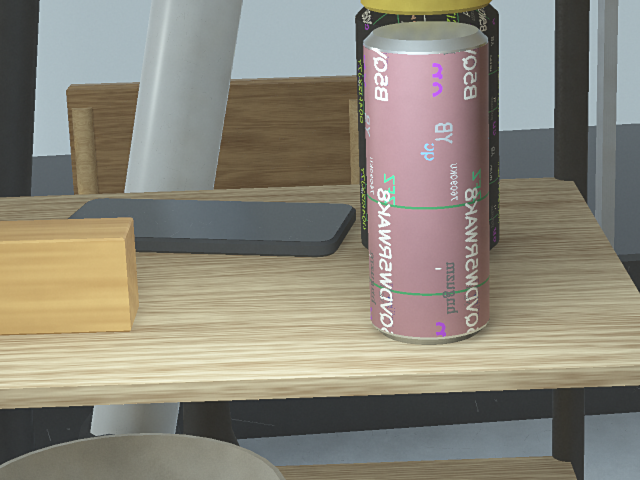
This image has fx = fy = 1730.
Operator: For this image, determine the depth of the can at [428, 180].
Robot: The depth is 72.8 cm.
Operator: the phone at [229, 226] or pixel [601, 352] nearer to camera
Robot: The closer one is pixel [601, 352].
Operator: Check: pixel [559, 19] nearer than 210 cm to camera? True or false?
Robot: True.
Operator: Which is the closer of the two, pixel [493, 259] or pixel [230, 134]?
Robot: It's pixel [493, 259].
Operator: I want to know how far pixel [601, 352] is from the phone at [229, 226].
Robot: That's roughly 24.5 cm.
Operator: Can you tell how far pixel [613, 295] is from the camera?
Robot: It's about 80.8 cm away.
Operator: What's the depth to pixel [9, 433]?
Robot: It's 136.7 cm away.
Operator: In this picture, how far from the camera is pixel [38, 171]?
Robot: 531.3 cm.
